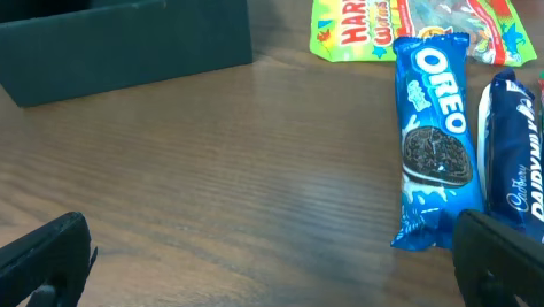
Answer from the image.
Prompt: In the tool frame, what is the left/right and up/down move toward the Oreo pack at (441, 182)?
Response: 9.4 centimeters to the right, then 5.0 centimeters down

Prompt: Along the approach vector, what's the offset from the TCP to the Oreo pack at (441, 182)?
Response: 9.2 centimeters

